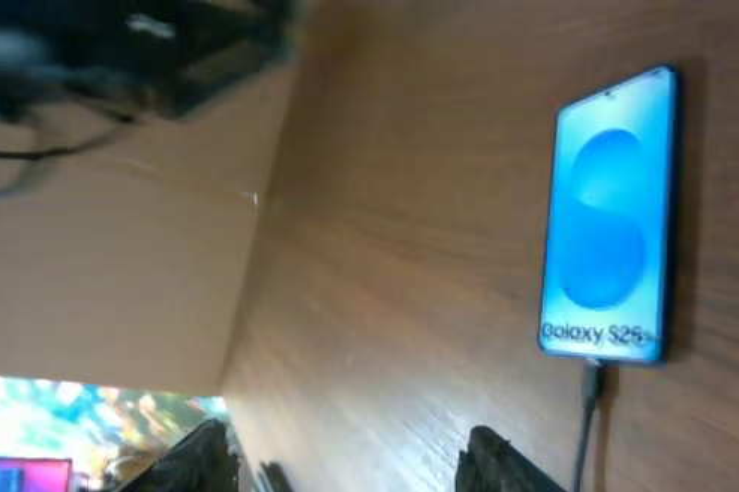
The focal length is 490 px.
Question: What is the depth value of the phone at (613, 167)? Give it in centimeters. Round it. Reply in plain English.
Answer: The estimated depth of the phone at (613, 167) from the camera is 27 centimeters.

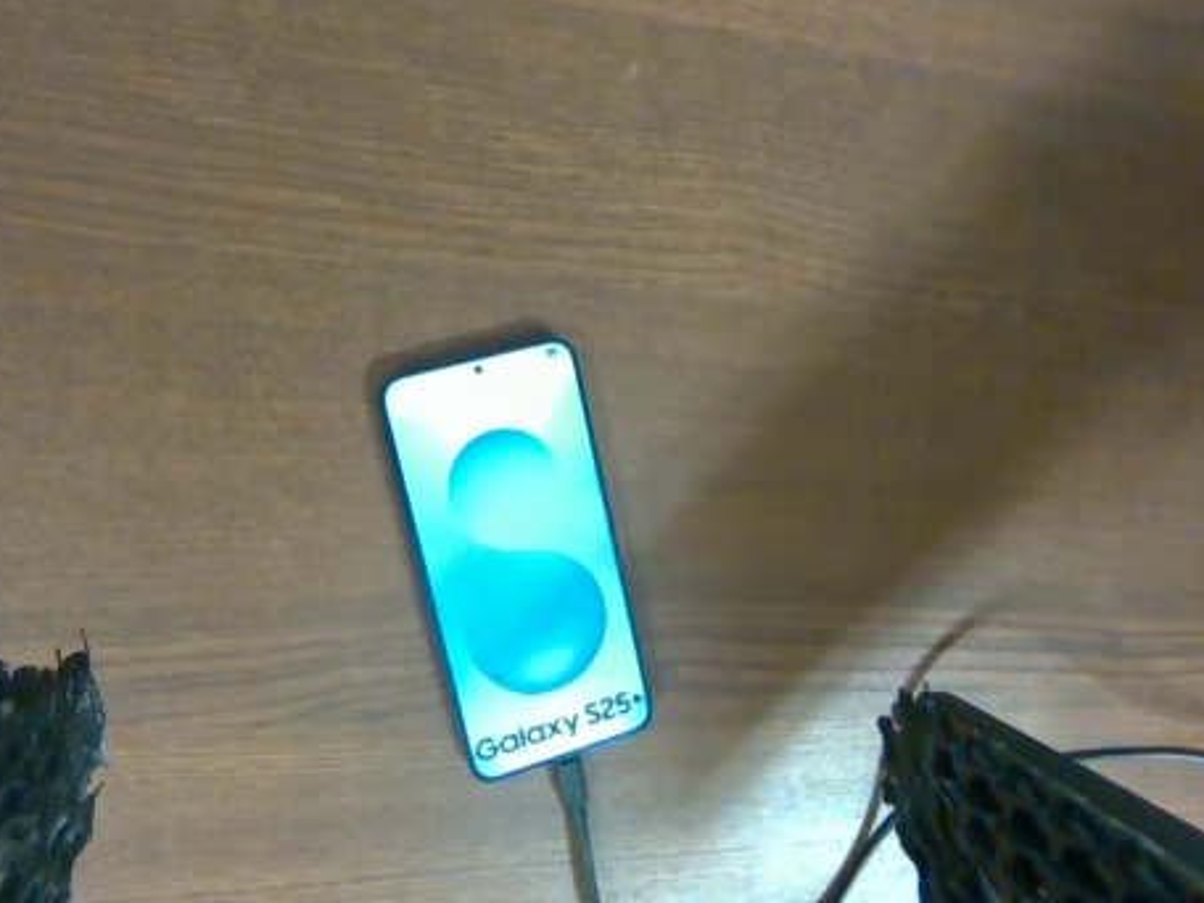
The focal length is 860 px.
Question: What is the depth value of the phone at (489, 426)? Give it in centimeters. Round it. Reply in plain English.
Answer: The estimated depth of the phone at (489, 426) from the camera is 32 centimeters.

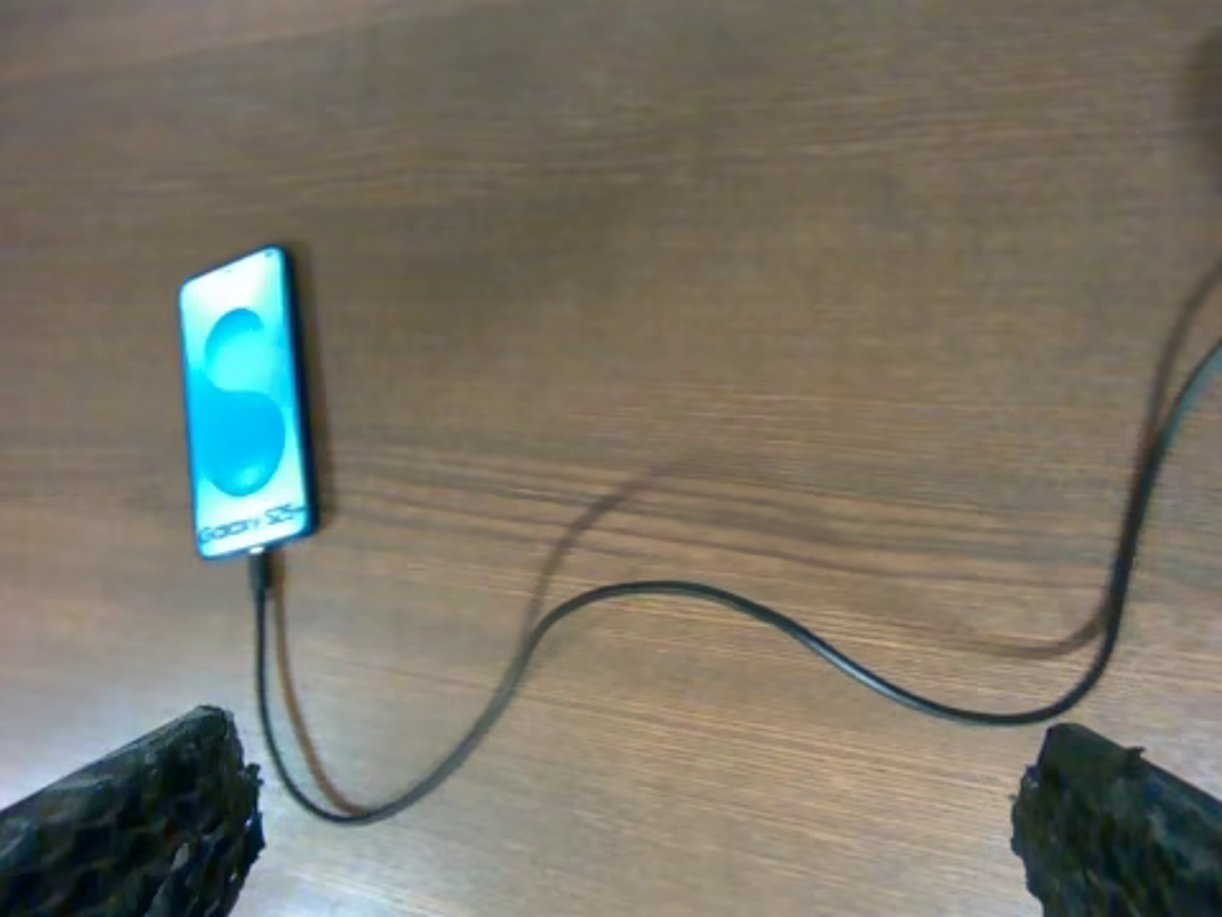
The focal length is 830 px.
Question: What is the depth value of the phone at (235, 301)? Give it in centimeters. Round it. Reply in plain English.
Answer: The estimated depth of the phone at (235, 301) from the camera is 44 centimeters.

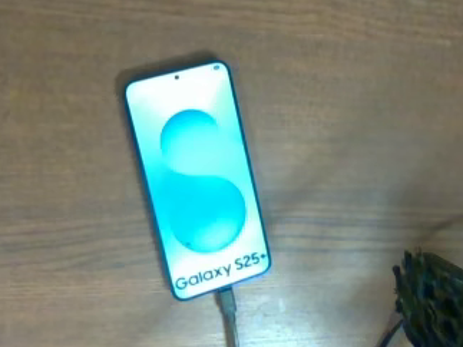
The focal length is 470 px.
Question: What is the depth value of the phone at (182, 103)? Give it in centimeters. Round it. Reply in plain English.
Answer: The estimated depth of the phone at (182, 103) from the camera is 32 centimeters.

